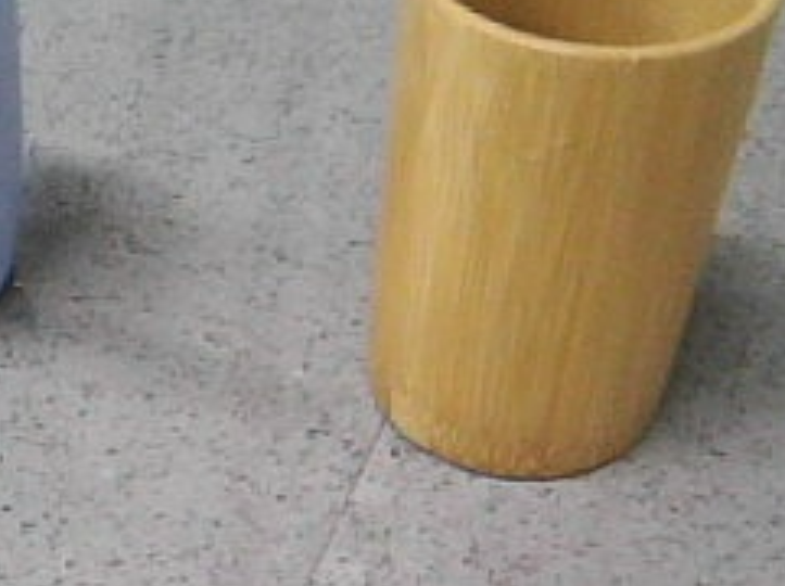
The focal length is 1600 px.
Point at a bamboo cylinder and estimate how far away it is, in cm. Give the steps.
Position in the image: (584, 1)
Edges: (392, 118), (713, 214)
Size in the image = sqrt((713 - 392)^2 + (214 - 118)^2) = 335 px
True size: about 7.6 cm
Distance = focal length * true size / size in the image = 1600 * 7.6 / 335 = 36.3 cm
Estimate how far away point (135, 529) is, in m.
0.410
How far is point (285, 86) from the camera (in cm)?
53.9
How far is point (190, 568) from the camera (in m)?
0.401
